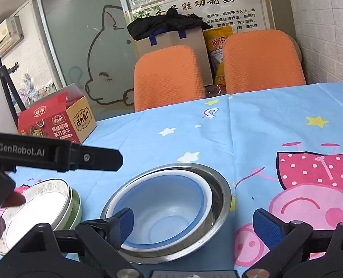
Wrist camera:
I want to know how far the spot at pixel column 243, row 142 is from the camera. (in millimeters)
Depth: 358 millimeters.
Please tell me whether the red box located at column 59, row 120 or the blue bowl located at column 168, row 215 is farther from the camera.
The red box lies farther out.
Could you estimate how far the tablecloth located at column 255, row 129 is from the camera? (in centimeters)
38 centimeters.
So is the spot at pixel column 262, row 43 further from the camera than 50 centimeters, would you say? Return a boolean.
True
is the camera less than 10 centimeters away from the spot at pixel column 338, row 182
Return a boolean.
False
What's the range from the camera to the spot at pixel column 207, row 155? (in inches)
The camera is 14 inches from the spot at pixel column 207, row 155.
